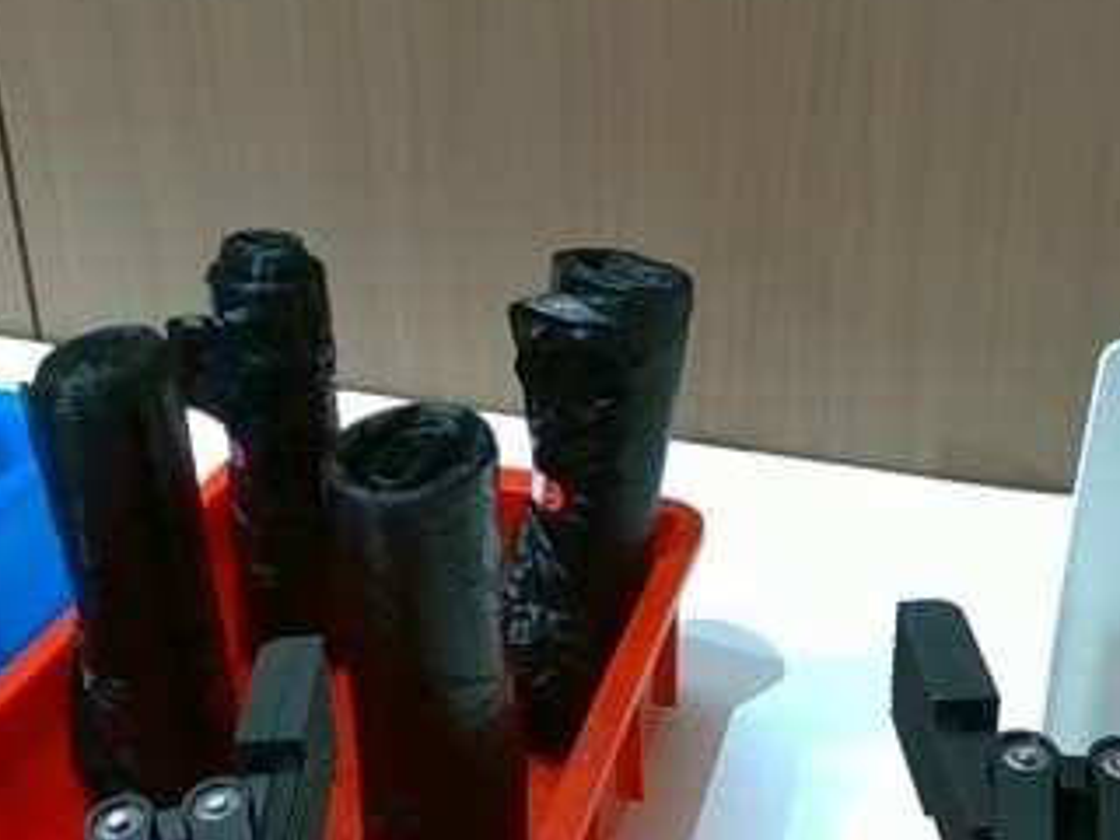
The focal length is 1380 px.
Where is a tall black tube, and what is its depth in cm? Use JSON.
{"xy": [155, 708], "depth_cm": 39.2}
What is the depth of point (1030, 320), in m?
0.583
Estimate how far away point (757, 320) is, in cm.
62.5
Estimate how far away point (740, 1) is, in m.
0.574
